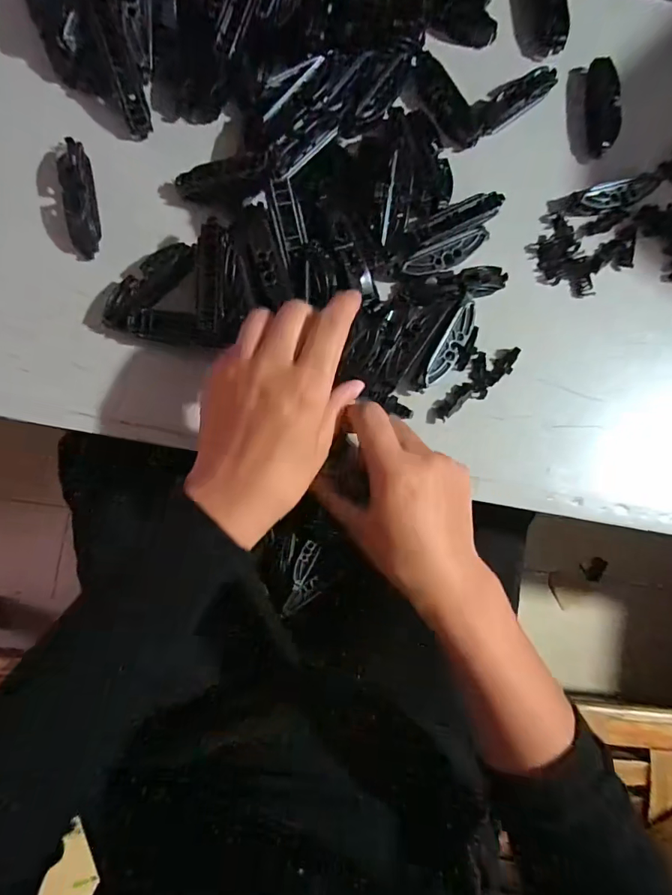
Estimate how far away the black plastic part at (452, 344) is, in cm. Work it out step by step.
Opposite edges: (474, 302), (425, 388)
Real size: about 7.2 cm
Apparent size = sqrt((474 - 425)^2 + (388 - 302)^2) = 99 px
Focal length: about 460 px
Distance from the camera = focal length * real size / apparent size = 460 * 7.2 / 99 = 33.5 cm
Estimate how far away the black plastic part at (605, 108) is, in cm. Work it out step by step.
Opposite edges: (601, 57), (600, 156)
Real size: about 7.9 cm
Apparent size = sqrt((601 - 600)^2 + (156 - 57)^2) = 99 px
Distance from the camera = focal length * real size / apparent size = 460 * 7.9 / 99 = 36.7 cm
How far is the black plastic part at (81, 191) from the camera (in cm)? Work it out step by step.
Opposite edges: (69, 136), (88, 261)
Real size: about 8.5 cm
Apparent size = sqrt((88 - 69)^2 + (261 - 136)^2) = 126 px
Distance from the camera = focal length * real size / apparent size = 460 * 8.5 / 126 = 31.0 cm
